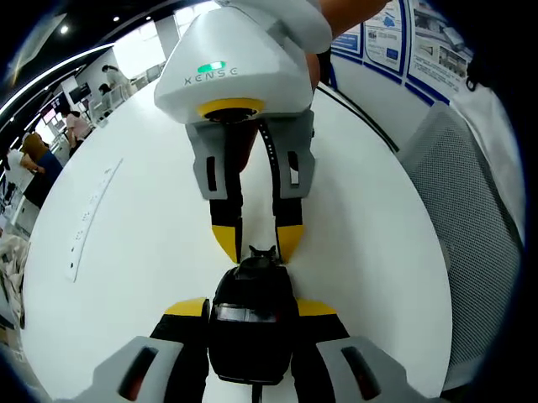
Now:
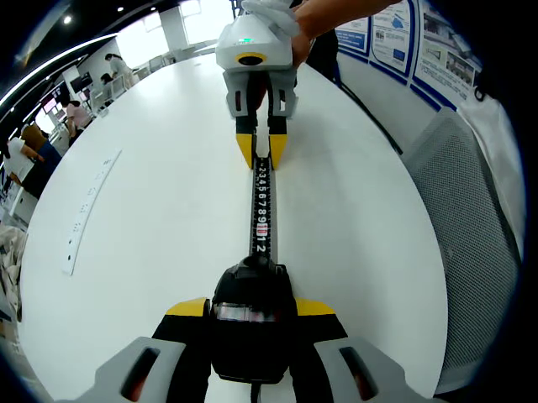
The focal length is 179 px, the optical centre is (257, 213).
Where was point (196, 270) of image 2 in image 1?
[197, 276]
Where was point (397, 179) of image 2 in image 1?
[394, 177]
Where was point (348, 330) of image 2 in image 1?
[349, 330]
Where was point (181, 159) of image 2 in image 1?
[180, 168]
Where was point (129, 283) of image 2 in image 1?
[132, 290]
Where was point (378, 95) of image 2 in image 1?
[374, 95]
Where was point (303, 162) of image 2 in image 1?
hidden
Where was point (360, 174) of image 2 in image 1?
[357, 174]
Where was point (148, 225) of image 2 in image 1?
[149, 233]
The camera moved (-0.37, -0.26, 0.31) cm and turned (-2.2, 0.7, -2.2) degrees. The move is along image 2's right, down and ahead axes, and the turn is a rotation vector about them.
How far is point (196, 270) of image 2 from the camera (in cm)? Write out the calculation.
Match in image 1: (197, 276)
Lens distortion: too large to triangulate
Depth by eye ≈ 16.8 cm
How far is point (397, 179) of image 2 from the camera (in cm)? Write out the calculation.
Match in image 1: (394, 177)
Lens distortion: too large to triangulate
Depth by eye ≈ 21.4 cm
